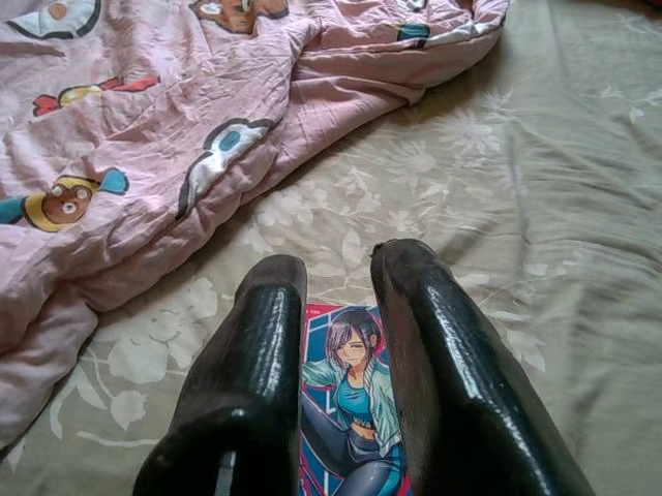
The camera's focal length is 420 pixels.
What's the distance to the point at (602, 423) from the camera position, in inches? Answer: about 11.4 inches
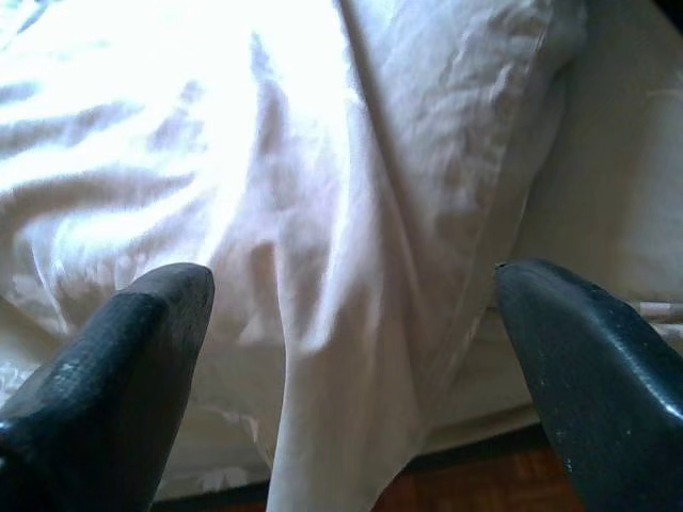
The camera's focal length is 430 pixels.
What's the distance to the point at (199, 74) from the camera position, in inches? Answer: about 8.7 inches
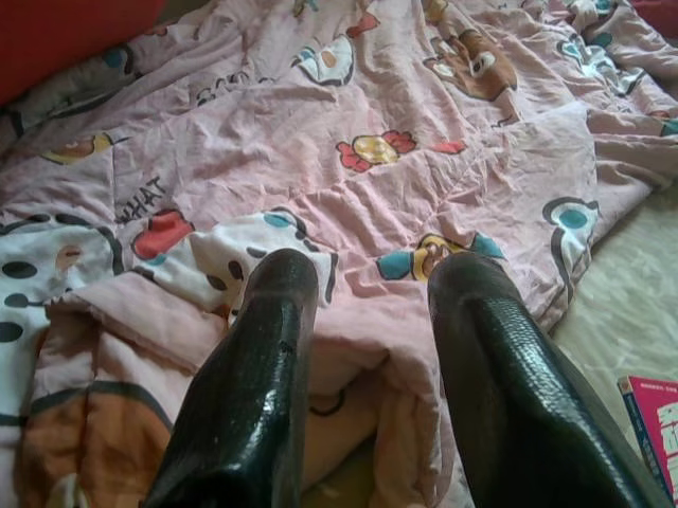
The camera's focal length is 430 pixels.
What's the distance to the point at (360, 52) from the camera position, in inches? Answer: about 24.7 inches
